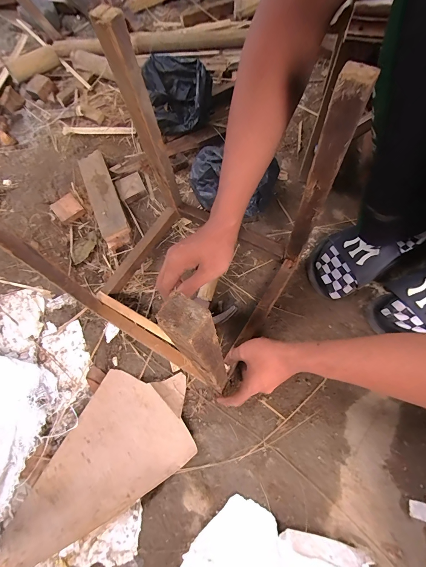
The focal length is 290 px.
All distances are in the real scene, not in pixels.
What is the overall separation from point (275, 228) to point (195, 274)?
0.297 meters

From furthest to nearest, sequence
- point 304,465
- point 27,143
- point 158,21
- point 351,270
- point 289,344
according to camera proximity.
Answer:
point 158,21 > point 27,143 > point 351,270 > point 304,465 > point 289,344

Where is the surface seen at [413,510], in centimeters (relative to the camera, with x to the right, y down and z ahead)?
(28.4, 32.2, 40.5)

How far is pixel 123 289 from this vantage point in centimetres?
59.0

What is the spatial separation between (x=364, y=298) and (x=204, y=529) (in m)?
0.454

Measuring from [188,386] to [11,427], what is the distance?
296mm

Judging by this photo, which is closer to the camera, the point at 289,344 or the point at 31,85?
the point at 289,344

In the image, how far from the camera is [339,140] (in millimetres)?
289

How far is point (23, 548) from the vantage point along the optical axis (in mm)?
405

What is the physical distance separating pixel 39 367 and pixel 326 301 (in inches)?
20.84

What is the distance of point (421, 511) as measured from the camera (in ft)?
1.309

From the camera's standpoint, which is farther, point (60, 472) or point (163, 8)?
point (163, 8)

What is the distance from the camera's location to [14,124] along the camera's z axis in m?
0.775

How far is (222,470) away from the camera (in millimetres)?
442

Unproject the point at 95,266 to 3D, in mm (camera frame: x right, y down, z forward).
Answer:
(-254, -37, 619)

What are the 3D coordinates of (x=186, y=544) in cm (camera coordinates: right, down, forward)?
(-3.7, 37.2, 40.6)

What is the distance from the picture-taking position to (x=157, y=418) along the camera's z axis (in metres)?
0.477

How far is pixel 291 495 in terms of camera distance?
423 mm

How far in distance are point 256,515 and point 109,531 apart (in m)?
0.216

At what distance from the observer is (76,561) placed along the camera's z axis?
408 mm

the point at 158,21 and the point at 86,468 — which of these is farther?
the point at 158,21

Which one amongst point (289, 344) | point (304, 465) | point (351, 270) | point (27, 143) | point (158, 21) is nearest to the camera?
point (289, 344)

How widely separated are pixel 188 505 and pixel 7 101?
1.035 meters
